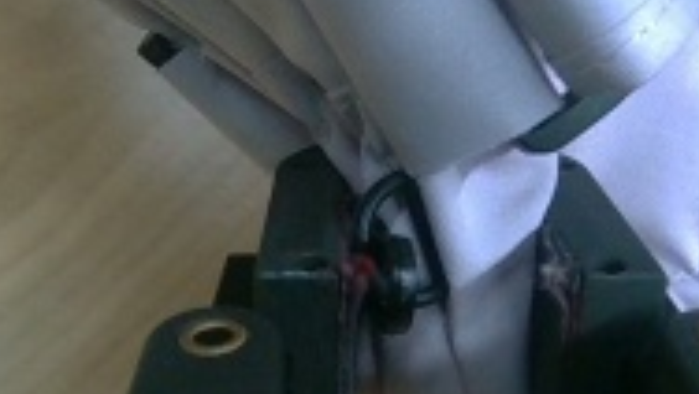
When pixel <98, 239> and pixel <210, 392> are compared by distance to the camera, the closer is pixel <210, 392>.
In this image, the depth of pixel <87, 150> is roughly 19.6 cm.
The distance separating pixel <444, 143> and pixel <236, 388> is roughly 2.9 cm.
From the lens, pixel <522, 157> is about 8.4 cm away.
In camera coordinates, pixel <444, 143> has a depth of 7.5 cm.
Measured from the camera, pixel <236, 388> is 6.5 cm away.
distance from pixel <399, 280> to pixel <98, 239> is roughly 12.1 cm
